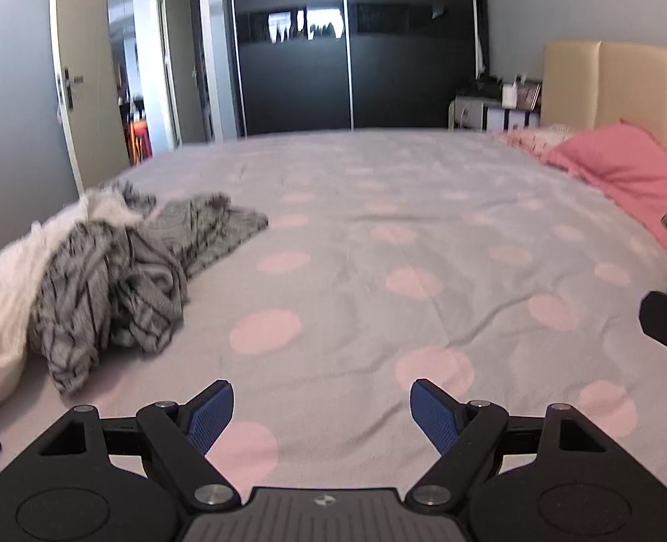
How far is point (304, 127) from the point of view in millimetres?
2519

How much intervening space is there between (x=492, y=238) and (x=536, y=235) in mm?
96

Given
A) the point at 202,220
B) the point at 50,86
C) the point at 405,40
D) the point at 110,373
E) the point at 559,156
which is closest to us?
the point at 110,373

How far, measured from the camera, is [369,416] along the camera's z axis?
288 millimetres

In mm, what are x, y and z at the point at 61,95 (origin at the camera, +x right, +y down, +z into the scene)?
(-1531, -1042, 1527)

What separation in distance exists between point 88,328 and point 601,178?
121.8 centimetres

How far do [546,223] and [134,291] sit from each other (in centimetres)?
69.3

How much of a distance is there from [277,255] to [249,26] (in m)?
2.40

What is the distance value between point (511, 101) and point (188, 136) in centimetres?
316.5

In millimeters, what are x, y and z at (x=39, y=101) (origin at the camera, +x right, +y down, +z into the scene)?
(-1585, -973, 1398)

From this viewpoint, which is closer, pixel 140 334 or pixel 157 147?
pixel 140 334

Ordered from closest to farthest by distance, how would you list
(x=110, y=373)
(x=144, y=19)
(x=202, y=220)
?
(x=110, y=373) → (x=202, y=220) → (x=144, y=19)

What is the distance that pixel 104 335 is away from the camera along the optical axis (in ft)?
1.08

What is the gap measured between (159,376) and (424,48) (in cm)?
267.5

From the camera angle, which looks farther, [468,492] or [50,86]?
[50,86]

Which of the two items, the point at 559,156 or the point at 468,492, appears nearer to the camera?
the point at 468,492

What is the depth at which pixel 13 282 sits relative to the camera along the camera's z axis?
1.047 feet

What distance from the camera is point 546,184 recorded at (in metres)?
0.86

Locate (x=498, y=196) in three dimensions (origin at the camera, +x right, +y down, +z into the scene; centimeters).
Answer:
(36.6, -17.0, 76.6)

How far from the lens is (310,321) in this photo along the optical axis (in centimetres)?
40.3

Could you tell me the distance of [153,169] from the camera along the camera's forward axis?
125.9 centimetres

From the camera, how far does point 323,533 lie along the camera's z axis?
49mm

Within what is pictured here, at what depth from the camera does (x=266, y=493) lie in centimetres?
5.8
